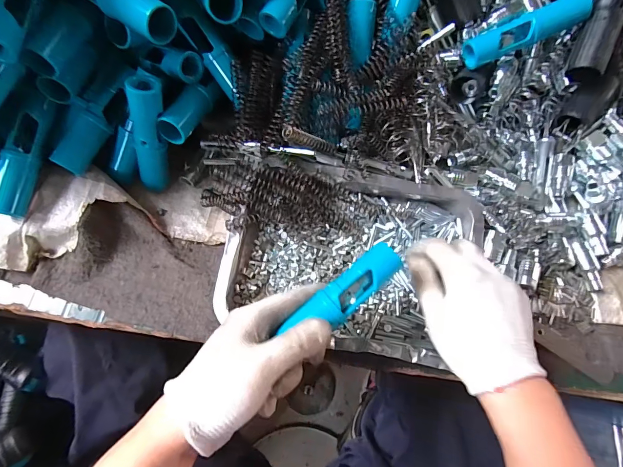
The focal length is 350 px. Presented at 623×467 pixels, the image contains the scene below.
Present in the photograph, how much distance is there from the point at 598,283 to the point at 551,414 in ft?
0.588

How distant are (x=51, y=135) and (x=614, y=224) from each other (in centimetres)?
59.1

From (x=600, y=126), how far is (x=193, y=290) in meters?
0.469

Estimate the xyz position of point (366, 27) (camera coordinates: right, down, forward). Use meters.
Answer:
(0.054, -0.202, 0.344)

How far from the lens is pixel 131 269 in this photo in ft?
1.197

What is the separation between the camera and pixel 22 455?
37.3cm

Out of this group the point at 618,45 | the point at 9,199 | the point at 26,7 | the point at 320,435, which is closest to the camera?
the point at 26,7

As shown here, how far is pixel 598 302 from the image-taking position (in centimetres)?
37.0

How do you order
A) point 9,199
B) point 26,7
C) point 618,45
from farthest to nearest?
point 618,45 > point 9,199 > point 26,7

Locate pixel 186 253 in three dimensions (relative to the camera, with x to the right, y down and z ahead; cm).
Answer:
(-13.3, 2.1, 37.2)

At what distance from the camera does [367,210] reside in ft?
1.248

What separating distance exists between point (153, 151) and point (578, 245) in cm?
45.3

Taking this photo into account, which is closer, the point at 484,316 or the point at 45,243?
the point at 484,316

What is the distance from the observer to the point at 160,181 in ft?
1.260

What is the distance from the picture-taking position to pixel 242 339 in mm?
244

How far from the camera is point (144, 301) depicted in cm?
35.4

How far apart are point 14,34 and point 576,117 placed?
20.21 inches

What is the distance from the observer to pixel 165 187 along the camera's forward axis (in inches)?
15.54

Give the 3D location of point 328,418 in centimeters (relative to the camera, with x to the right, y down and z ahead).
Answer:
(4.1, 43.6, 82.9)

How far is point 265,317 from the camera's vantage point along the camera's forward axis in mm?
265

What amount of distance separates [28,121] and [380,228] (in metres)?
0.359

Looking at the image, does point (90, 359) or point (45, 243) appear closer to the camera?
point (45, 243)

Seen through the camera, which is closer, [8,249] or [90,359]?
[8,249]
